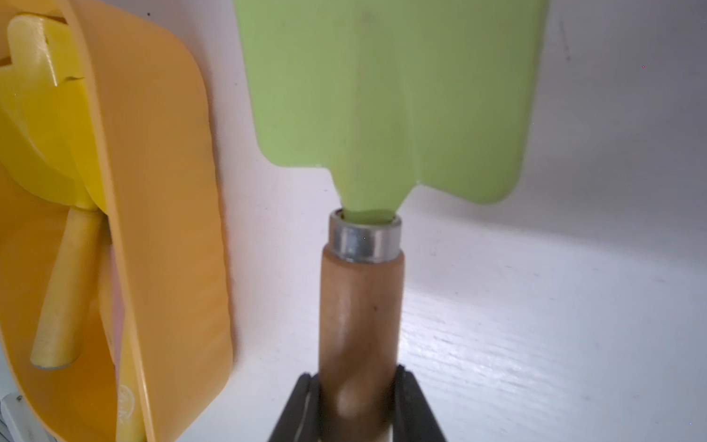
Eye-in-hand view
Prompt: Please tell me the depth of the spot at 48,141 as seen from the camera.
a) 10.3 centimeters b) 18.8 centimeters
Response: b

Prompt: Please identify which of the spot at 449,84 and the spot at 577,131 is nearest the camera.
a) the spot at 577,131 b) the spot at 449,84
Response: b

Prompt: The spot at 146,207 or the spot at 695,196, which one's closer?
a) the spot at 695,196 b) the spot at 146,207
Response: a

